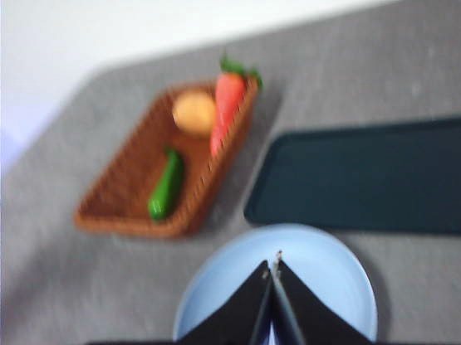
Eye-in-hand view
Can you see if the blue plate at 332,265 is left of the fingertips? No.
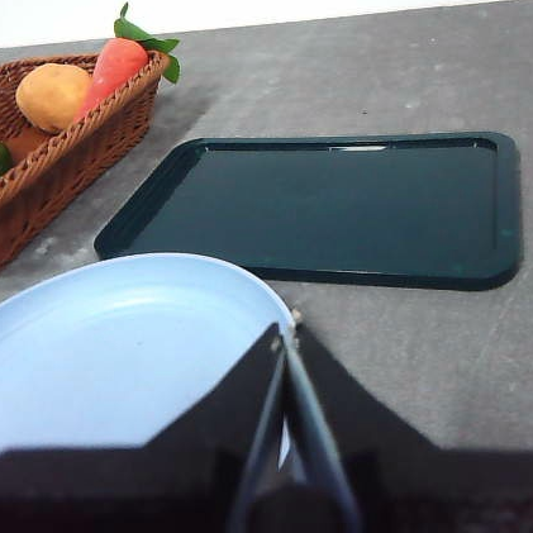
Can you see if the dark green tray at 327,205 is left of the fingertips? No.
